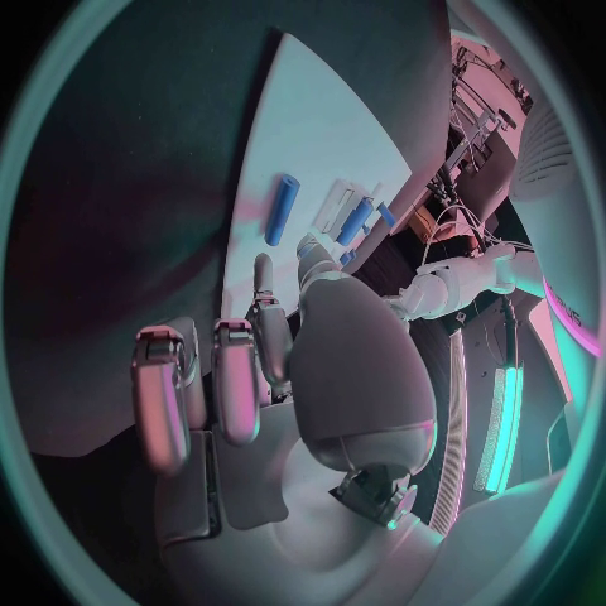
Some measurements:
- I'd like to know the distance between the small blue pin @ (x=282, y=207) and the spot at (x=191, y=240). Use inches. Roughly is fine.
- 3 in.
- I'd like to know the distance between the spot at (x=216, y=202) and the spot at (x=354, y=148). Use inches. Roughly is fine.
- 5 in.
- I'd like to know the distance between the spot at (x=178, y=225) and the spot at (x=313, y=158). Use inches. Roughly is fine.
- 4 in.
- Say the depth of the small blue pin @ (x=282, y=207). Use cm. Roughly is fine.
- 12 cm.
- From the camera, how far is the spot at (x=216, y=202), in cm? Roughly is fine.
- 10 cm.
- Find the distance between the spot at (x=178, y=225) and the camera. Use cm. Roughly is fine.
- 9 cm.
